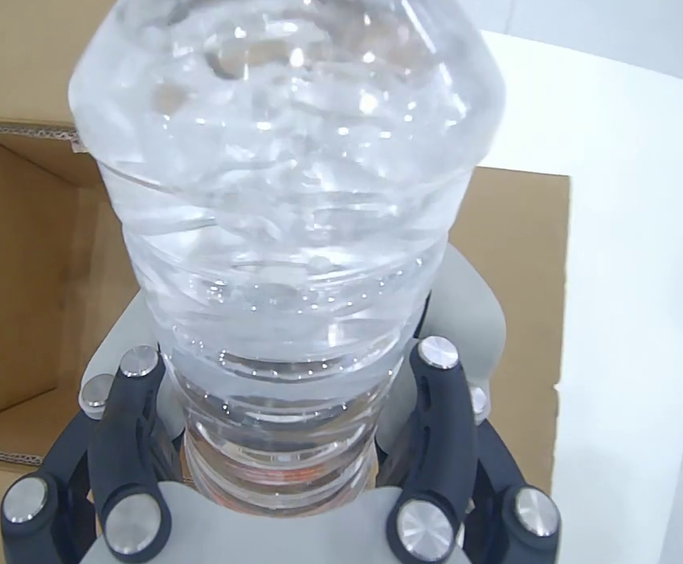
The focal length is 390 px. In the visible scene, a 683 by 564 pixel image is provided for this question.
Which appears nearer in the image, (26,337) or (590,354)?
(26,337)

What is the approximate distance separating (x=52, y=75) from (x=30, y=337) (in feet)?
0.772

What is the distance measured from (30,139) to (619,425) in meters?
0.622

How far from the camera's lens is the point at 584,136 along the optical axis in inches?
18.47

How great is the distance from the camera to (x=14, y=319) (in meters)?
0.303

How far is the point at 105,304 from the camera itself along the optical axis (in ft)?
1.264

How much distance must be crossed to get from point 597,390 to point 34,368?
22.51 inches

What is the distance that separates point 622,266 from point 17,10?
60.7 cm

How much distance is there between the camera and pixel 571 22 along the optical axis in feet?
3.825

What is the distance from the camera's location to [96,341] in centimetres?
38.2

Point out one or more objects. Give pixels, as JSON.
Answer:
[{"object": "clear water bottle", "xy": [290, 135]}]

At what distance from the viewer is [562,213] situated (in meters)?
0.284

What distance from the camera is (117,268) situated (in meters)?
0.388

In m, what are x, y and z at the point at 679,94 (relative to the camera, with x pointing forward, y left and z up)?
(0.488, -0.406, 0.221)

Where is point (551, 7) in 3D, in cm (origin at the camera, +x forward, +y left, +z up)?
(116.0, -63.4, 80.4)

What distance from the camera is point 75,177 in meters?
0.345

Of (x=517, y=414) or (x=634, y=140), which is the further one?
(x=634, y=140)

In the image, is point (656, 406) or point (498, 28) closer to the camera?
point (656, 406)
